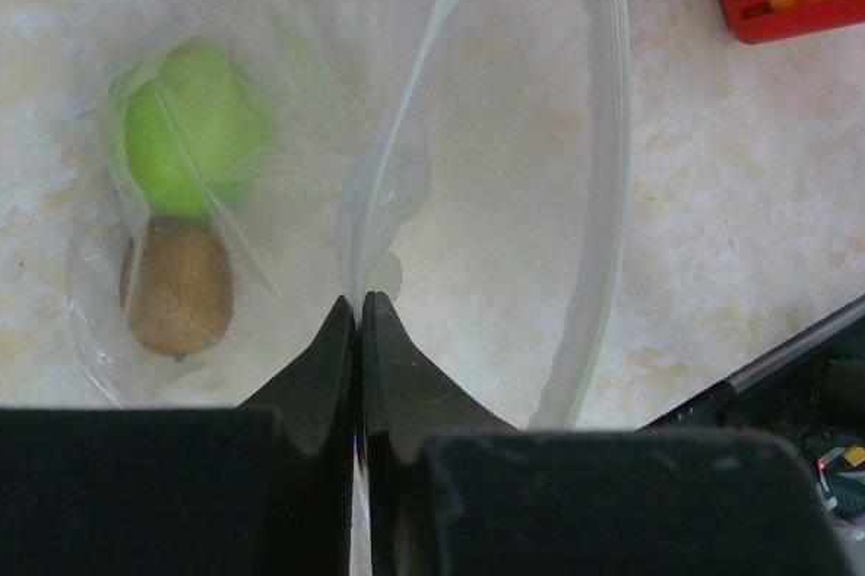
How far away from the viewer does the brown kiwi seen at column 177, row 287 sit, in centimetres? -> Roughly 30.3 centimetres from the viewpoint.
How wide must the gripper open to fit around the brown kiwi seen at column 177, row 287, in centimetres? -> I'd estimate 4.9 centimetres.
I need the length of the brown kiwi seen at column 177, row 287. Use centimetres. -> around 6.9 centimetres
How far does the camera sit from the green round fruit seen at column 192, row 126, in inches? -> I'd estimate 11.3 inches.
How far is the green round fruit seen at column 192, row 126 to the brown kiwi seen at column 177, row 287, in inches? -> Roughly 3.0 inches.
